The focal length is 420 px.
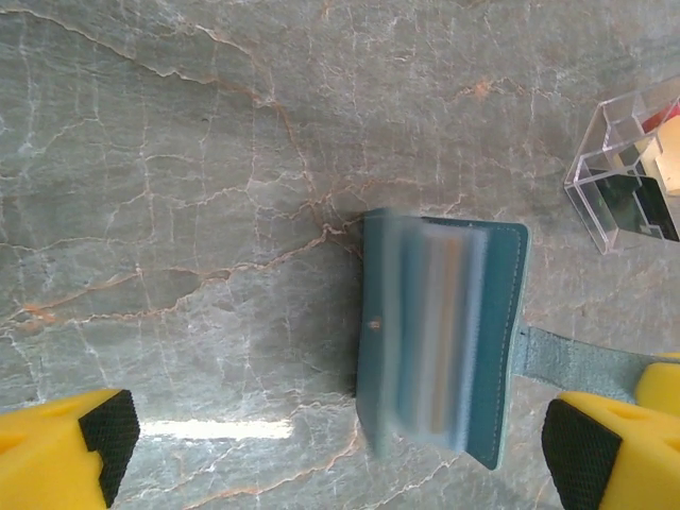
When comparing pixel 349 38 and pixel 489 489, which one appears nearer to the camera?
pixel 349 38

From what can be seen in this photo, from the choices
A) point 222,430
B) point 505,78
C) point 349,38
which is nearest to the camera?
point 222,430

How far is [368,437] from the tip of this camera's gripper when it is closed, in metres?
0.159

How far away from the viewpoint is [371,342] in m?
0.217

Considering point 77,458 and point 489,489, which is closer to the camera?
point 77,458

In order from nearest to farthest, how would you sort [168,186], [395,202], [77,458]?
[77,458] → [168,186] → [395,202]

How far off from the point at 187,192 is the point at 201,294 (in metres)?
0.043

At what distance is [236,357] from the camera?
189 mm

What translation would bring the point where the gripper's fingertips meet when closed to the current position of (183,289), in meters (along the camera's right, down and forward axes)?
(-0.064, -0.021, 0.079)

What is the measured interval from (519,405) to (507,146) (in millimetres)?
203

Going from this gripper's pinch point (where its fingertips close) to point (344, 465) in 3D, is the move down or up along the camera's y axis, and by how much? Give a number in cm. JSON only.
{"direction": "down", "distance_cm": 8.2}

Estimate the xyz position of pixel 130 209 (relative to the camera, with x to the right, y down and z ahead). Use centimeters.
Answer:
(-7.8, -1.8, 15.8)

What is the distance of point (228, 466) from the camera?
19.1cm

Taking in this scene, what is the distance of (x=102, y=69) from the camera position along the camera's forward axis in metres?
0.149

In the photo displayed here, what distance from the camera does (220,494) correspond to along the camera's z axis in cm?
19.0

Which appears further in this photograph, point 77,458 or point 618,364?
point 618,364

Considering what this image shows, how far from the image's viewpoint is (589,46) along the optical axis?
1.147 feet

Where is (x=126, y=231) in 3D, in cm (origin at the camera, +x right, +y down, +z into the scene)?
(-7.9, -0.9, 15.8)

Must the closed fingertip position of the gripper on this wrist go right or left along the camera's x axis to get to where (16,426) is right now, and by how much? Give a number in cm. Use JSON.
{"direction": "left", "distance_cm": 5.7}

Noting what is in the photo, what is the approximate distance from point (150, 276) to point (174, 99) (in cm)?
7.1

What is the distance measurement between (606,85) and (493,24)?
0.172m

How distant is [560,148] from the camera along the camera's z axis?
1.102 ft

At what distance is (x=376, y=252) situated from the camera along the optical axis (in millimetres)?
213

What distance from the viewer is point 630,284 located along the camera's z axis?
1.458ft

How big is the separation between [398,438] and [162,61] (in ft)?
0.769

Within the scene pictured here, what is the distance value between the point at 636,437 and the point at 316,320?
15.5 centimetres

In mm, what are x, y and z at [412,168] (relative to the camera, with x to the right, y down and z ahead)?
(45, -51, 242)
